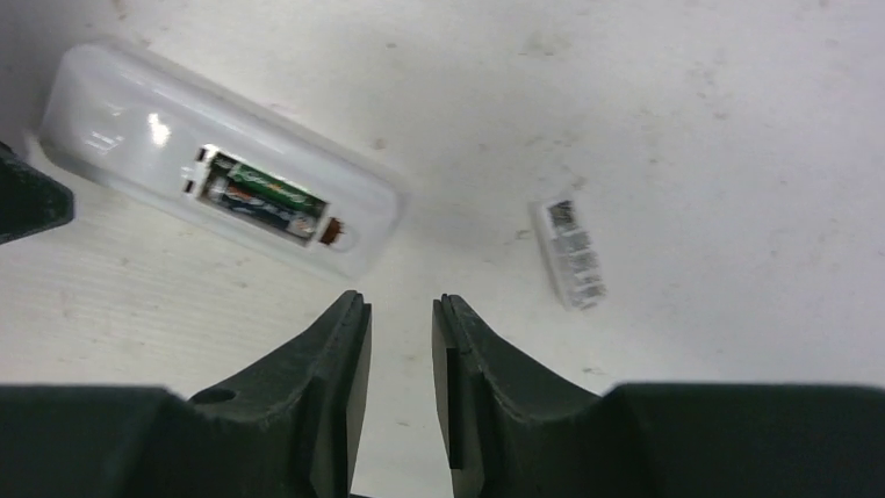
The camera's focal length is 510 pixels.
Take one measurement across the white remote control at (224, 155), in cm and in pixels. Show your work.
Real size ≈ 5.2 cm
Edge pixels: (197, 222), (248, 101)
Size in pixels = √((248 - 197)² + (222 - 101)²) = 131 px
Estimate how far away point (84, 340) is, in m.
0.233
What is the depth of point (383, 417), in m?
0.266
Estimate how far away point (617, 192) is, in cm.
22.8
